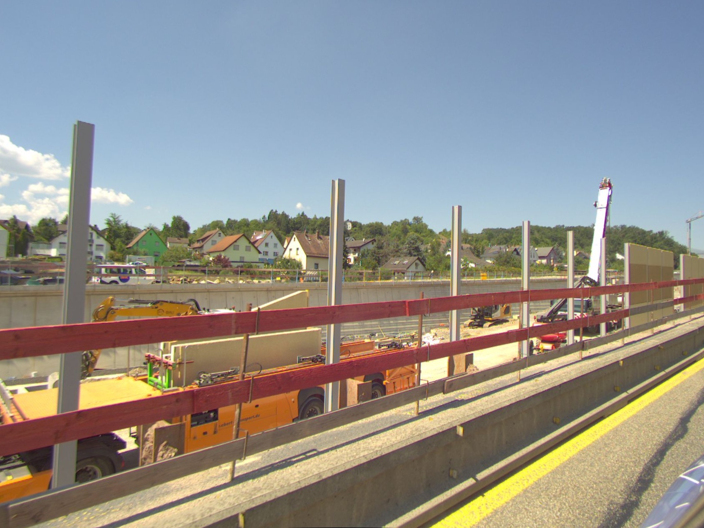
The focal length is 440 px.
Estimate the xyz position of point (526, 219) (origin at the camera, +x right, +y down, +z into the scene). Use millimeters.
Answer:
(6706, -1643, 16887)

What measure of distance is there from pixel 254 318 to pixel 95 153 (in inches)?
317

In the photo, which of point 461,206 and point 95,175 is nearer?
point 95,175

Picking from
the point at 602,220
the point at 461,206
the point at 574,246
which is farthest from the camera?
the point at 602,220

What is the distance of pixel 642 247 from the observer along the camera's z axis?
29.1m

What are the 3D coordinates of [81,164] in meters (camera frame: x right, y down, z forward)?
(-3.80, -1.33, 6.03)

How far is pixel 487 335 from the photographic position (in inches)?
1382

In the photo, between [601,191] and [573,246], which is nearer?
[573,246]

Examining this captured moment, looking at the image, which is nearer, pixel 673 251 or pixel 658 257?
pixel 658 257

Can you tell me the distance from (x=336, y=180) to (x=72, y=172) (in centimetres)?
522

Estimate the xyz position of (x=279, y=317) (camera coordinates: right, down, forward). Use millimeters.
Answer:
(-2362, 1674, 14206)

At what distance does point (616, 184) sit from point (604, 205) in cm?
376

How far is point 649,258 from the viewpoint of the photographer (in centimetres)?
3032

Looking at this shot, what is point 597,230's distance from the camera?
4208 centimetres

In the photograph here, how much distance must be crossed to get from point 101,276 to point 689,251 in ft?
168

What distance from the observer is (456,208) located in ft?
43.6

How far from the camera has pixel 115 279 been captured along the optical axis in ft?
98.2

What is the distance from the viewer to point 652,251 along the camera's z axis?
31100 millimetres

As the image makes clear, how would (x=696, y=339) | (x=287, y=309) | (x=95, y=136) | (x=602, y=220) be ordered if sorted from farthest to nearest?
(x=602, y=220) > (x=287, y=309) > (x=696, y=339) > (x=95, y=136)

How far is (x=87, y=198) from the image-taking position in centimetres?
609

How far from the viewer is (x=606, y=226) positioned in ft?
137

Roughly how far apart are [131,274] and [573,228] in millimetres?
24502

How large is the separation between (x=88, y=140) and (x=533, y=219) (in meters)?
15.1
